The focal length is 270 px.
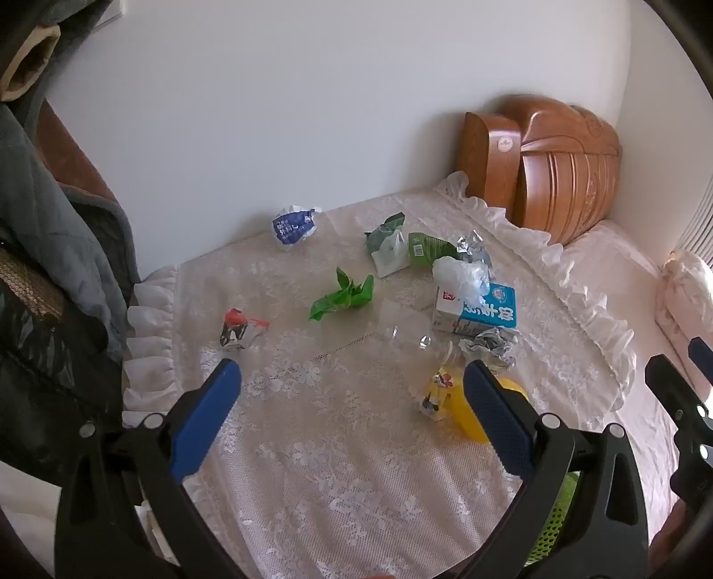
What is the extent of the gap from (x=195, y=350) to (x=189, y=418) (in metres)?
0.299

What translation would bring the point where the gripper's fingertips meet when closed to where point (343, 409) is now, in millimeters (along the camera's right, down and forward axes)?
(-8, 91, 144)

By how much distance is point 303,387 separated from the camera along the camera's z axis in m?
0.291

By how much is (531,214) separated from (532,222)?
28 mm

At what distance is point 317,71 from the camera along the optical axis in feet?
1.056

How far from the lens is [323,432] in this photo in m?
0.259

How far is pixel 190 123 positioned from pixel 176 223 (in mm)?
175

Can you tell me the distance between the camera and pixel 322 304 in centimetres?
32.1

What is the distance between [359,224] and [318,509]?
1.447 feet

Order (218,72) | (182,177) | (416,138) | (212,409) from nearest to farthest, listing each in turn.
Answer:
(212,409) < (218,72) < (182,177) < (416,138)

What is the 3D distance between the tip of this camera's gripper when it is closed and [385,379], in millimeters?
181

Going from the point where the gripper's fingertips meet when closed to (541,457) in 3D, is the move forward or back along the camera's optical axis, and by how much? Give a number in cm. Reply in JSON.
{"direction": "back", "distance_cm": 8.0}

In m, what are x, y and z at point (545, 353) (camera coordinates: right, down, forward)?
(0.262, 0.083, 0.296)

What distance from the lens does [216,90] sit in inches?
10.93

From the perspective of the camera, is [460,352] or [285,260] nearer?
[460,352]

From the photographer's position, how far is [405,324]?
1.121 feet

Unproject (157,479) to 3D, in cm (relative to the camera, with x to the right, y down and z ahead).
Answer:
(-4.6, 4.5, 4.1)

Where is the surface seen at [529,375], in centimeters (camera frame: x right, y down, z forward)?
(22.3, 10.5, 28.1)

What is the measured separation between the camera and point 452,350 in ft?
1.029

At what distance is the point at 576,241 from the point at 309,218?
1.206m

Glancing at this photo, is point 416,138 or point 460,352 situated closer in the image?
point 460,352

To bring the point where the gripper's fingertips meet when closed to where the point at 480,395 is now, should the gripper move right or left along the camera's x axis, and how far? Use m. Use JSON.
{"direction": "right", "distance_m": 0.050}

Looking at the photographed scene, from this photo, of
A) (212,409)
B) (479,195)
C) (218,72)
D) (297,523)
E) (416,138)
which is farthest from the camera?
(479,195)

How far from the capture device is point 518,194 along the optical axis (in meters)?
0.556

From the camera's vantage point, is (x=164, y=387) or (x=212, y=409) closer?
(x=212, y=409)

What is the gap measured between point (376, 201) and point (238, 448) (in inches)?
19.57

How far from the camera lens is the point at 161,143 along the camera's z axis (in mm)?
289
